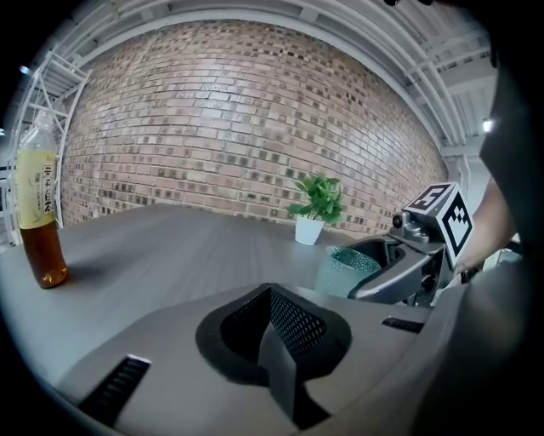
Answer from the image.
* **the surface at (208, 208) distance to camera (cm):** 65.3
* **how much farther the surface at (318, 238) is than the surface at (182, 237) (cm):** 27.7
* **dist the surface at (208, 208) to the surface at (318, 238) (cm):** 58.3
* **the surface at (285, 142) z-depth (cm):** 64.8
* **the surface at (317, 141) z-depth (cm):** 67.5
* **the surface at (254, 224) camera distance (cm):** 59.4
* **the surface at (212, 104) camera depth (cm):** 53.1
